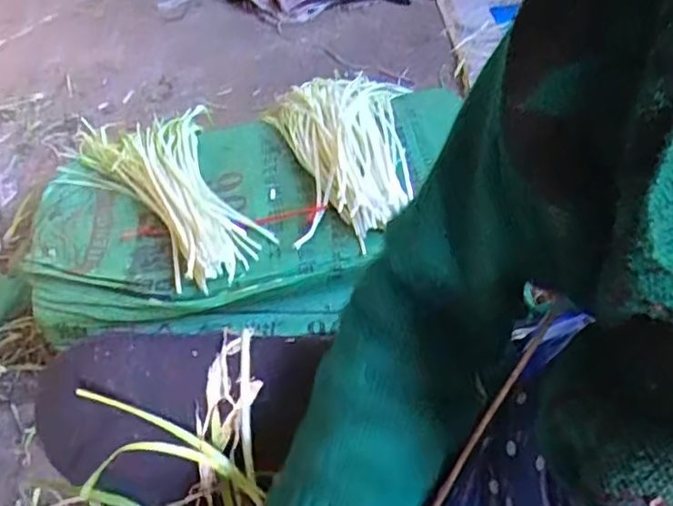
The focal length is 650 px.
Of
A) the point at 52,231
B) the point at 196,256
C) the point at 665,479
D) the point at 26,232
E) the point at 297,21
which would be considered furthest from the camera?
the point at 297,21

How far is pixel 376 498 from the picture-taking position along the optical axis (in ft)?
1.108

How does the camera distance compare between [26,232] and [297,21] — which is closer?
[26,232]

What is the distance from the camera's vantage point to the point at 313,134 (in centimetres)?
96.2

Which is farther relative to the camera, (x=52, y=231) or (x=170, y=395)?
(x=52, y=231)

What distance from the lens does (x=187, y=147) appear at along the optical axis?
94.9cm

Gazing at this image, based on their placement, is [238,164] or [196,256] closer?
[196,256]

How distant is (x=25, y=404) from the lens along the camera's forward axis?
867 millimetres

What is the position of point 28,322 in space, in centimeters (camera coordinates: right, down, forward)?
(-44.9, 10.1, 94.5)

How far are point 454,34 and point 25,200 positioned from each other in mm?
1012

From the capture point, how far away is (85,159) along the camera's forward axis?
975mm

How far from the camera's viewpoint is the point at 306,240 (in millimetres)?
820

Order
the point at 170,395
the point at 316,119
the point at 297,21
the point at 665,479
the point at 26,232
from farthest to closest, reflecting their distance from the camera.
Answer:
the point at 297,21, the point at 26,232, the point at 316,119, the point at 170,395, the point at 665,479

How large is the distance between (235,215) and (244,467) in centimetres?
50.4

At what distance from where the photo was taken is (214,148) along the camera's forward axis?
97.6cm

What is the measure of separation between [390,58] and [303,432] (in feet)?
4.157

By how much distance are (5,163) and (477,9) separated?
1.134m

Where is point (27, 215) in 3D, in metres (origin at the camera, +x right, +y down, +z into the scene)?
(-0.541, -0.066, 1.135)

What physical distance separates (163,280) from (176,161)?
0.194 m

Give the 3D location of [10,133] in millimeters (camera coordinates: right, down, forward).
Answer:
(-655, -240, 1302)

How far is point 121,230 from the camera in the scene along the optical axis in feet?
2.800

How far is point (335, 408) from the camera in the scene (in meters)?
0.361

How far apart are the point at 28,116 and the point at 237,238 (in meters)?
0.781
